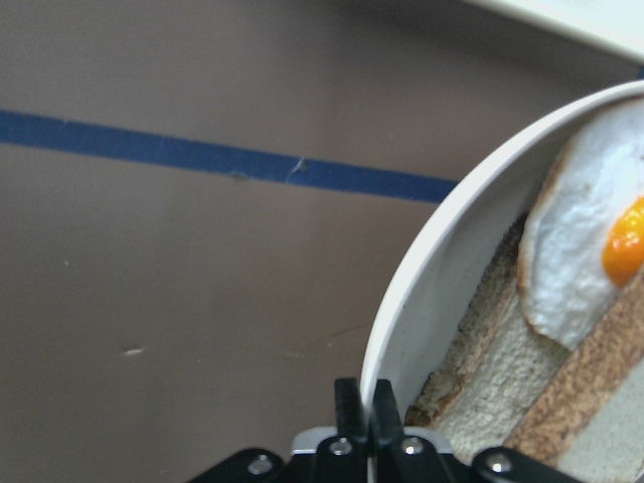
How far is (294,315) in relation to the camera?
20.5 centimetres

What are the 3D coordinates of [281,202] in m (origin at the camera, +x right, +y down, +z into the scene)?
(-0.019, -0.016, 0.192)

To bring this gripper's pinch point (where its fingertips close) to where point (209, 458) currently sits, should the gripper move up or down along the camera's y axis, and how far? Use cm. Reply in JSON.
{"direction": "down", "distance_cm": 4.0}

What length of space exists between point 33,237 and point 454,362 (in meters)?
0.161

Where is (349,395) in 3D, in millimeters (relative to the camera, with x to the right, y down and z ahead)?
(7, 48, 145)

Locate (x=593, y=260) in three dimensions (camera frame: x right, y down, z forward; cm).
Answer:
(9.0, 0.7, 15.7)

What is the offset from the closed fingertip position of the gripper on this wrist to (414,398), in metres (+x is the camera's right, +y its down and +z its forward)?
(0.021, 0.000, 0.012)

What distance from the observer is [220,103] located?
0.177 meters

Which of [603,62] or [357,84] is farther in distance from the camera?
[603,62]

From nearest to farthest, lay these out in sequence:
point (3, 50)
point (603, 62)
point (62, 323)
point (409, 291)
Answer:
point (409, 291)
point (3, 50)
point (62, 323)
point (603, 62)

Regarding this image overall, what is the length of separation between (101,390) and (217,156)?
107 mm

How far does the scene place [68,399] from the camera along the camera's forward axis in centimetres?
18.7

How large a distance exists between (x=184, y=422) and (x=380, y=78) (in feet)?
0.553

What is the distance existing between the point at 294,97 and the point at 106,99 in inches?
2.70

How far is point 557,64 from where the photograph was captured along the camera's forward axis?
0.212 metres

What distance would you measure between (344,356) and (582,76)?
0.172m

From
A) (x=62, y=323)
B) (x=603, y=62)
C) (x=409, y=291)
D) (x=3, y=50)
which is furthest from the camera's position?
(x=603, y=62)

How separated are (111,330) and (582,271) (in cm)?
17.7

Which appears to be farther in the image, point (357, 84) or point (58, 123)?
point (357, 84)

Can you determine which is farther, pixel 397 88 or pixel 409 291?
pixel 397 88

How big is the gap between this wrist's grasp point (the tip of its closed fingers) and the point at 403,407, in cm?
2.0

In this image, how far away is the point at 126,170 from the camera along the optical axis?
0.173m

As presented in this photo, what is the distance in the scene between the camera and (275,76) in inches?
7.08

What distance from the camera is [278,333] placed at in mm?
205

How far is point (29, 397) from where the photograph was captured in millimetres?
182

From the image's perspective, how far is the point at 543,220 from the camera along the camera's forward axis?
15.1cm

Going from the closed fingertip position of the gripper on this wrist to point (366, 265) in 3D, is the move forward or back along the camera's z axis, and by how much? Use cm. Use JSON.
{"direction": "forward", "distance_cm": 4.9}
